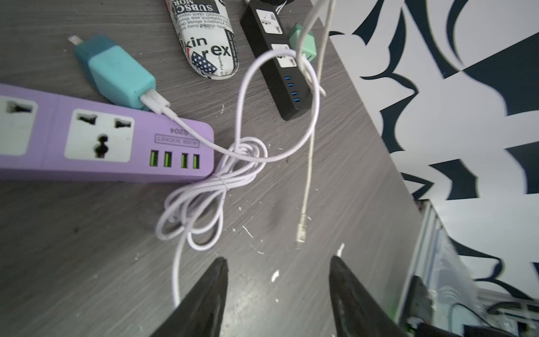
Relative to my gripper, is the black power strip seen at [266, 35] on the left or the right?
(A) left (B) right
(A)

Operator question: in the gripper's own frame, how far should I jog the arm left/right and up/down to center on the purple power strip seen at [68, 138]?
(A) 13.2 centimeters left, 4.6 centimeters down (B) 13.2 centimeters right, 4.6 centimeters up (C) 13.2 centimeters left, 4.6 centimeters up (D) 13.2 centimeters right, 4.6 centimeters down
(C)

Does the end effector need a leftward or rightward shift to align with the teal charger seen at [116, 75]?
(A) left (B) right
(A)

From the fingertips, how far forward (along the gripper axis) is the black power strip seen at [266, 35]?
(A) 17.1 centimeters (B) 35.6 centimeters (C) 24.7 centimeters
(C)

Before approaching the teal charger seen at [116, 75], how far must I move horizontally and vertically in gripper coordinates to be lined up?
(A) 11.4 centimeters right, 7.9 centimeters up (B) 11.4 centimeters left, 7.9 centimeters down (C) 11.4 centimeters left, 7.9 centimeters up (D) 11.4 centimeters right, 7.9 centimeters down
(C)

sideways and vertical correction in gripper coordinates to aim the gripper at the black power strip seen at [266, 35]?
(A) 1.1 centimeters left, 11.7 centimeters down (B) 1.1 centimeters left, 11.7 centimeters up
(B)

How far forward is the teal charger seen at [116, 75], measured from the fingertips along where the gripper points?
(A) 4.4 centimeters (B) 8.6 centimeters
(B)

